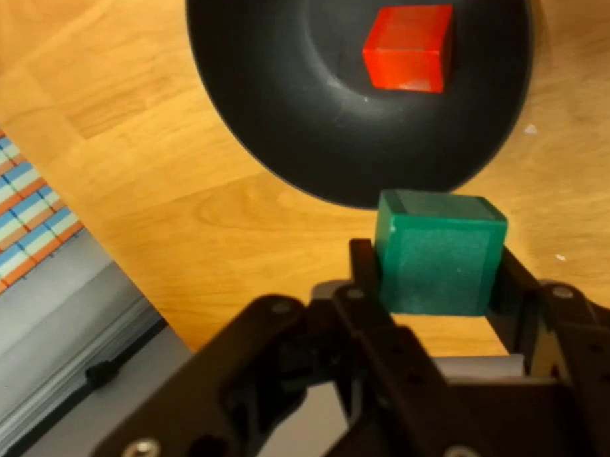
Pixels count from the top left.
1. What is the true 3D distance from the surface at 457,268 to the green block located at 440,260?
0.6 cm
2. Determine whether the bowl located at 347,152 is positioned at a distance of less than 60 cm from the camera. Write 1 for yes and 0 for no.
1
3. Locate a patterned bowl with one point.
not in the image
4. Is there a red-orange block in this image? Write 1 for yes and 0 for no.
1
